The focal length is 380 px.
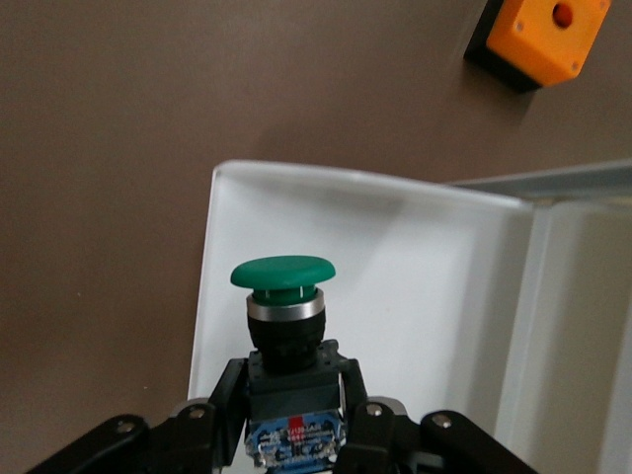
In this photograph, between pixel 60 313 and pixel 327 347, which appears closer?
pixel 327 347

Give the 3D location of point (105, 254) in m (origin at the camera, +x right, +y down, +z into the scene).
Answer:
(-0.172, 0.013, 0.306)

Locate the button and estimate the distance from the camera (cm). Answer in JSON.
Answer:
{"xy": [284, 296], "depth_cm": 13.2}

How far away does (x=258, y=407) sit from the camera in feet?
0.428

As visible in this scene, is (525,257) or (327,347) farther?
(525,257)

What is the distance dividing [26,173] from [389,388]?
1.066ft

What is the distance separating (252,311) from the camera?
0.134m

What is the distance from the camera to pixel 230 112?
31.8cm

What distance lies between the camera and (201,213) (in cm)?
32.2

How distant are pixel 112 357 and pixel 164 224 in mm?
120

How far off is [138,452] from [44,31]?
31.4cm

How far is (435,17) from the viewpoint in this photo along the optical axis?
352mm

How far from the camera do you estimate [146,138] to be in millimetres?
305

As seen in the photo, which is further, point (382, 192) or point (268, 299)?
point (382, 192)

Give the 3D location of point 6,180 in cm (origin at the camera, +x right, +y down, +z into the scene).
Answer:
(-23.4, -4.4, 28.4)

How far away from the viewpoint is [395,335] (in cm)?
29.7

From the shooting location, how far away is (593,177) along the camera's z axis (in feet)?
0.609

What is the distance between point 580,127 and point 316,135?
0.292 m
